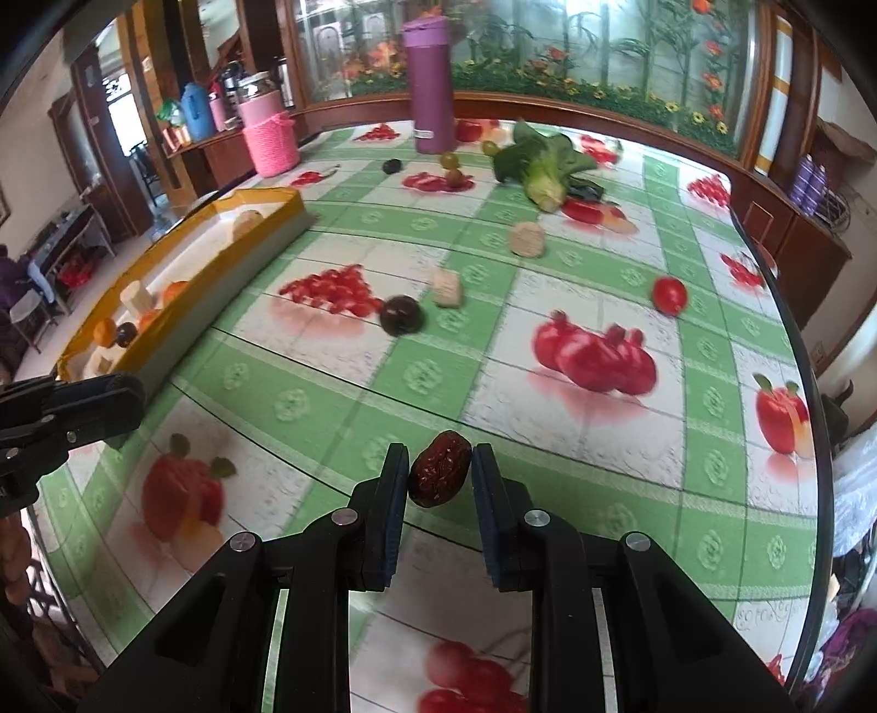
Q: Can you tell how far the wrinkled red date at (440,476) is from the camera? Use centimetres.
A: 11.5cm
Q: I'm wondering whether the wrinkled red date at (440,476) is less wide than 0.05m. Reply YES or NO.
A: YES
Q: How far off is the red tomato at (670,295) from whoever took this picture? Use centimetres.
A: 20.2cm
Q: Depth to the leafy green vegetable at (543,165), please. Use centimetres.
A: 29.1cm
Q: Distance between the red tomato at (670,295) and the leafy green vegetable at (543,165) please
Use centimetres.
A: 18.9cm
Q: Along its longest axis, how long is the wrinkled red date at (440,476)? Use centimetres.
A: 3.0cm
